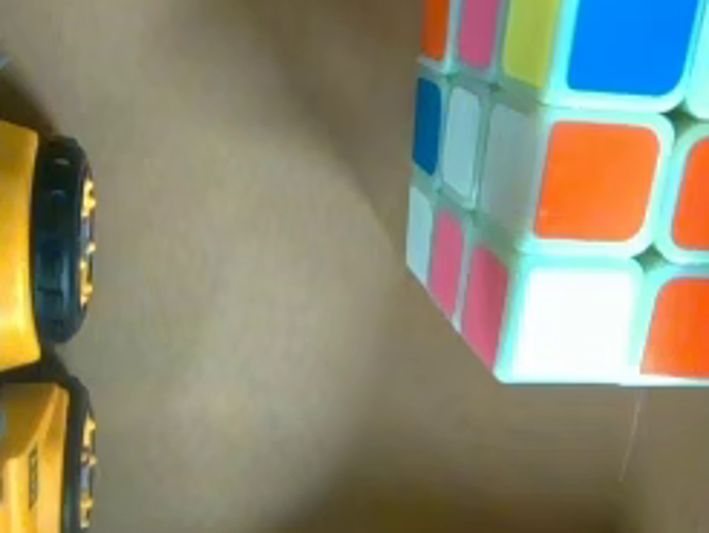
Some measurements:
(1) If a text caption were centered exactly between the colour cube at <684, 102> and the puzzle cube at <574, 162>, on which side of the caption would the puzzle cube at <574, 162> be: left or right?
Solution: left
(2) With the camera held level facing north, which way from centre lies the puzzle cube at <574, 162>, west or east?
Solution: east
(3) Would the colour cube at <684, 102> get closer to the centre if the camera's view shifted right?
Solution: yes
